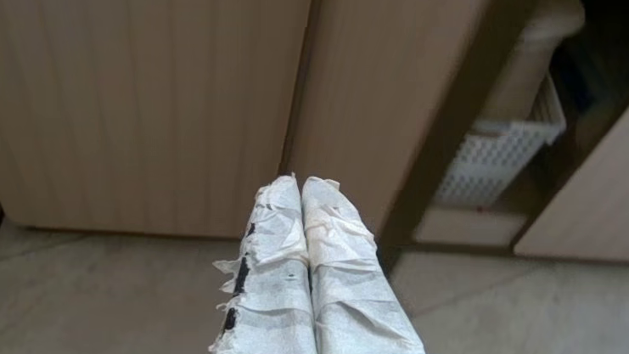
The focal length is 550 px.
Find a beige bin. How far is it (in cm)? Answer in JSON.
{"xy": [556, 21], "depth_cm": 72.6}
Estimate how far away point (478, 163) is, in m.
0.88
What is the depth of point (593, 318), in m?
0.95
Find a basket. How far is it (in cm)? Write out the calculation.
Pixel: (500, 146)
Endpoints: (444, 203), (554, 90)
Size in pixels = √((554 − 444)² + (203 − 90)²) = 158 px
Physical size ≈ 24.3 cm
Depth = focal length × physical size / size in pixels = 550 × 24.3 / 158 = 84.6 cm
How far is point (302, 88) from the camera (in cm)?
67.0
